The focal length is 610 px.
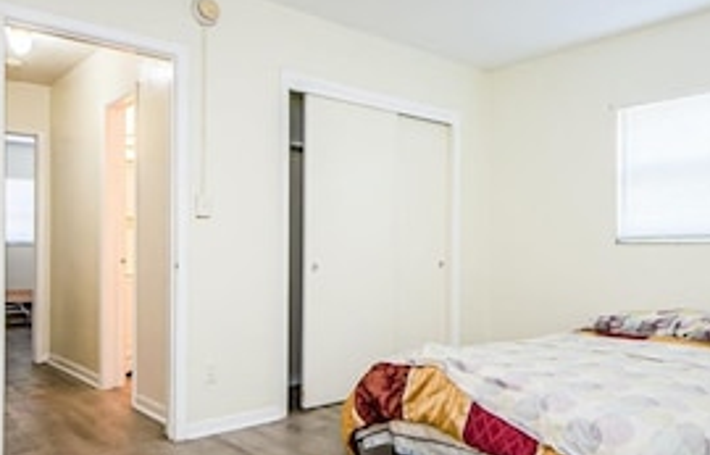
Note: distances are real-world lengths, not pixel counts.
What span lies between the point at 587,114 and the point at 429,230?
1470 mm

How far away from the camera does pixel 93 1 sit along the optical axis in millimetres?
3336

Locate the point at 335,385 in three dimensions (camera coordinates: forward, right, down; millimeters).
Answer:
(4218, -94, 1122)

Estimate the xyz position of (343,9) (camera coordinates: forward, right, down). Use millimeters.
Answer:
(3995, -21, -1334)

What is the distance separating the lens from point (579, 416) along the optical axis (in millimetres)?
1954

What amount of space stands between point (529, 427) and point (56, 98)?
5.31 metres

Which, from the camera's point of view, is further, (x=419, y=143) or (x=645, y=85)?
(x=419, y=143)

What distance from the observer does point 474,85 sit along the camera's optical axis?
512 cm

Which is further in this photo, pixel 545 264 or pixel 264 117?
pixel 545 264

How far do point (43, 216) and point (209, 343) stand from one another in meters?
3.18

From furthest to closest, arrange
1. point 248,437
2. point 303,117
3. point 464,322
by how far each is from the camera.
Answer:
point 464,322 → point 303,117 → point 248,437

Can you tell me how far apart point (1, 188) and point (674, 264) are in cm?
372

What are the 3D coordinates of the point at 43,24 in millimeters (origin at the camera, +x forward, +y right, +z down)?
(3196, -1415, -923)

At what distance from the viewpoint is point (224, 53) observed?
3753mm

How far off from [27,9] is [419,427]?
264cm

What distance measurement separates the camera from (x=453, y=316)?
4899mm

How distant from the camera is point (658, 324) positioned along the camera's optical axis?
11.0 feet

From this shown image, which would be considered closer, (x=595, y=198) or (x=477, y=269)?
(x=595, y=198)

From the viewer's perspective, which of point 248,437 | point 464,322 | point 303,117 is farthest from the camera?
point 464,322

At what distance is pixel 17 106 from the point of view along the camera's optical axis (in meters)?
5.92

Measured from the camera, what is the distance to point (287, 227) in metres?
3.98

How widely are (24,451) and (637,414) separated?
120 inches

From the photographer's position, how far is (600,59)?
169 inches
